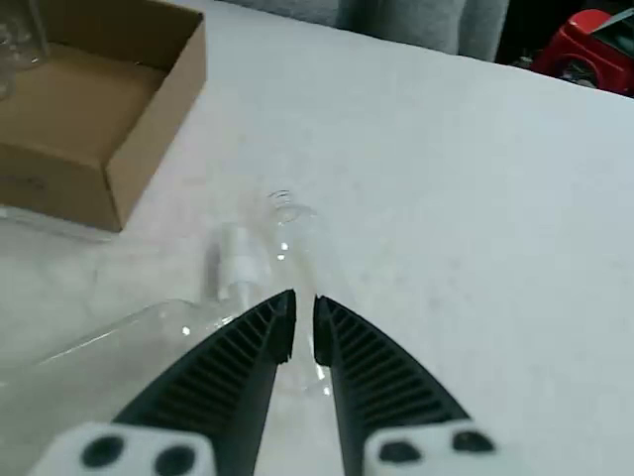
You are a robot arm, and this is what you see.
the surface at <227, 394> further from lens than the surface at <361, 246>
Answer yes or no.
no
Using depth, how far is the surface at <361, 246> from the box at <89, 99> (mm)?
207
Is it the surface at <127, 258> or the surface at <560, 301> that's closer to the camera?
surface at <127, 258>
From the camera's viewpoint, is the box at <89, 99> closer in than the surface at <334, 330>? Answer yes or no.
no
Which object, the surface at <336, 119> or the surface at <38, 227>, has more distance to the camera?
surface at <336, 119>
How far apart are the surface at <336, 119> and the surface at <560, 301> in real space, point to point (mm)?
201
